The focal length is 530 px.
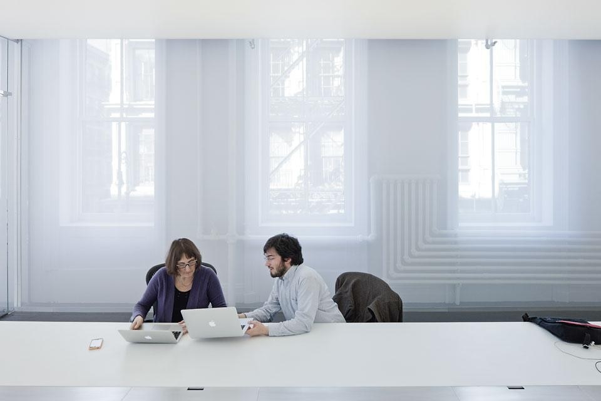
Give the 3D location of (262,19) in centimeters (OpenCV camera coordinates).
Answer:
(-29, -138, 402)

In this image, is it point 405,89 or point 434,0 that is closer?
point 434,0

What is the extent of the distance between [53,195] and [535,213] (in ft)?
15.1

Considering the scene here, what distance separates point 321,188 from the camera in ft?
16.5

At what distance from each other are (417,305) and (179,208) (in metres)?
2.43

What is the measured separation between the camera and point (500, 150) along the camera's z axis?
5074 millimetres

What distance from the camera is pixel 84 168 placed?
5027 millimetres

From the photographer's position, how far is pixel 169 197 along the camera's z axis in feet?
16.4

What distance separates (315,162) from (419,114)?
1.07m

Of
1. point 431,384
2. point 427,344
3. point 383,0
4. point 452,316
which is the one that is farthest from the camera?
point 452,316

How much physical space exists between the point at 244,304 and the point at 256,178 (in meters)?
1.19

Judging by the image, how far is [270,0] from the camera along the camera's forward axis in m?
3.56

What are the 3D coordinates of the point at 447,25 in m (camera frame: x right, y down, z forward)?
(1.18, -1.40, 4.22)

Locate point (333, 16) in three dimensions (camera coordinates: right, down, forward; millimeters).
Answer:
(244, -1366, 3934)

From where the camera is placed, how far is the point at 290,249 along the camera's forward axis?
111 inches

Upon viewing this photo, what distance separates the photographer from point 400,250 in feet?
16.4

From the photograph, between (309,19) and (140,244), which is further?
(140,244)

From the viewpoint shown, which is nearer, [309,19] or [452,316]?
[309,19]

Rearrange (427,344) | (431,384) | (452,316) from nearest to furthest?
(431,384), (427,344), (452,316)

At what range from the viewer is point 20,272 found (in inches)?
197

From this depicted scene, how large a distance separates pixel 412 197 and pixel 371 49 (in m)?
1.45

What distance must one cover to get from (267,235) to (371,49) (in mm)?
2003

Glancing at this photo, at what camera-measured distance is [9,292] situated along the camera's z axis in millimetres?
4926
